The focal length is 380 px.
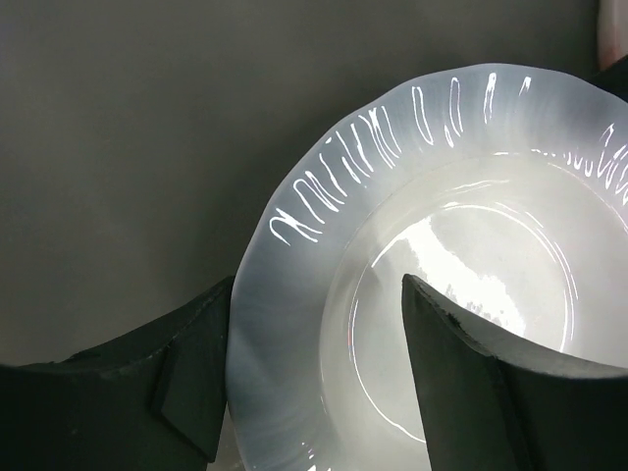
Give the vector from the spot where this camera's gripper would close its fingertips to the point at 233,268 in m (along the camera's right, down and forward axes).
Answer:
(-0.037, -0.006, 0.010)

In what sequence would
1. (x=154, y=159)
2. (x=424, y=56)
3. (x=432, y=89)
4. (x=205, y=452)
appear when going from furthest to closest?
(x=424, y=56) > (x=154, y=159) > (x=432, y=89) > (x=205, y=452)

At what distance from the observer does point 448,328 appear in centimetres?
9.2

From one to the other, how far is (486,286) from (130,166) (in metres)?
0.158

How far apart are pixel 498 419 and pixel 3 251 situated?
0.561 feet

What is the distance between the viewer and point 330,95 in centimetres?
16.5

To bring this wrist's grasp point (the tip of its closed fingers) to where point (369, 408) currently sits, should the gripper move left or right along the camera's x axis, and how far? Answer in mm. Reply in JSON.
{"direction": "right", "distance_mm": 20}

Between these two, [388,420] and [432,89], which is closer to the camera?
[432,89]

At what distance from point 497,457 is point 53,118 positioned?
176 millimetres

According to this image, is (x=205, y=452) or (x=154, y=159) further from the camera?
(x=154, y=159)

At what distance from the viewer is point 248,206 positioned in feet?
0.524

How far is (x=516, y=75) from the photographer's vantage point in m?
0.137

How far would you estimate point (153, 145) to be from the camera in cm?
15.2

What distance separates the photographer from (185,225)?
6.11 inches

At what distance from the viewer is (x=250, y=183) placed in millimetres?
160

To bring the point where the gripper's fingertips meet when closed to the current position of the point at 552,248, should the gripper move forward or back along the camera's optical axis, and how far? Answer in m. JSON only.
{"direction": "forward", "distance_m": 0.024}

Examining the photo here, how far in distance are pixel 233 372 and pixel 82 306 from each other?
73 mm

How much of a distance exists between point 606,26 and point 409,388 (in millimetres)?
197

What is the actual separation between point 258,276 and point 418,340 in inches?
2.16

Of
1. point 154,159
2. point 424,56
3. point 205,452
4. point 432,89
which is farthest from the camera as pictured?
point 424,56

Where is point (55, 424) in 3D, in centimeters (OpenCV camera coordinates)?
(-3.6, 2.6, 5.2)

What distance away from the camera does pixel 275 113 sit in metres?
0.160

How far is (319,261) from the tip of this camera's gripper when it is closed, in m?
0.023

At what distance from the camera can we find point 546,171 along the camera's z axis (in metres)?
0.154

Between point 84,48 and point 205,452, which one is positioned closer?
point 205,452

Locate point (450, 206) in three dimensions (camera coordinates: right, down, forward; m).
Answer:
(0.055, -0.012, 0.160)

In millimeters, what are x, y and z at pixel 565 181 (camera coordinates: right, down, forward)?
(102, -23, 157)
